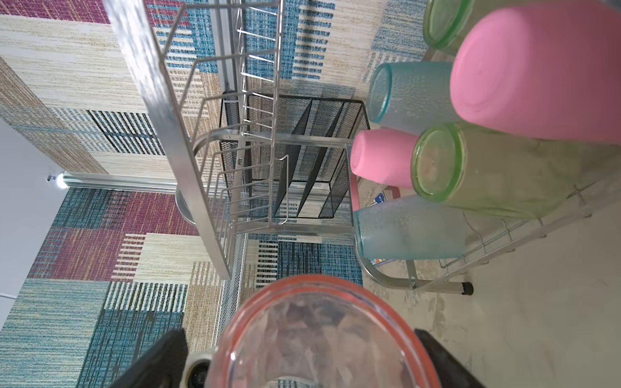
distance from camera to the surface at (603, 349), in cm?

Somewhere near 22.9 cm.

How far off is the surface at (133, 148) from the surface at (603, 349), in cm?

Roughly 91.0 cm.

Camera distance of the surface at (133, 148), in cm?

Roughly 71.8 cm.

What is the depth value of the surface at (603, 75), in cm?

13.8 cm.

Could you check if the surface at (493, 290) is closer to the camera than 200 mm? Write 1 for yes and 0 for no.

0

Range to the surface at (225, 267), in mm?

Estimated at 273 mm.

